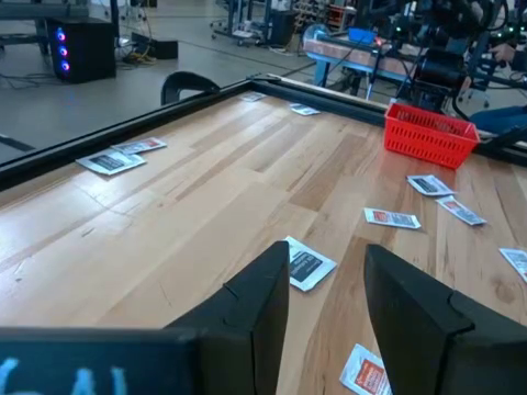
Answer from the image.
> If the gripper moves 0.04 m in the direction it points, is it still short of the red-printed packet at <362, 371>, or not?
Yes
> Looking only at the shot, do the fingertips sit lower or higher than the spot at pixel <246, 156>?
Lower
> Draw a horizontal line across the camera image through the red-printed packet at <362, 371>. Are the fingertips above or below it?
Above
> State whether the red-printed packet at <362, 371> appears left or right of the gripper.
Right
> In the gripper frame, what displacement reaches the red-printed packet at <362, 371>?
Right: 0.032 m / down: 0.137 m / forward: 0.092 m
